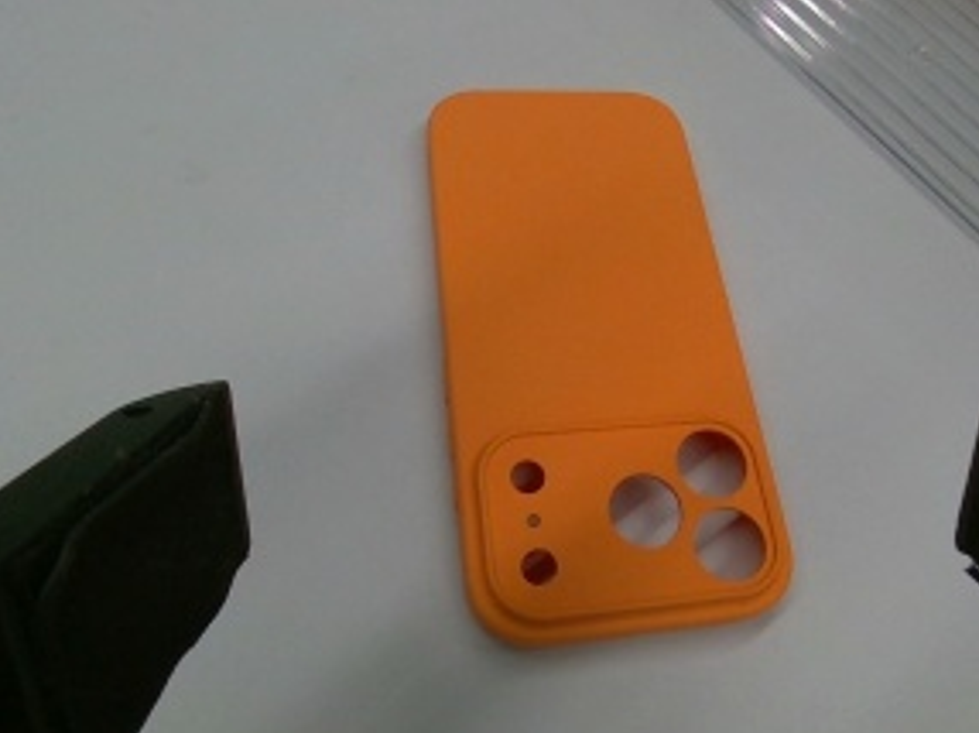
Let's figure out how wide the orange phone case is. Approx. 2.9 inches
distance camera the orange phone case Approx. 7.3 inches
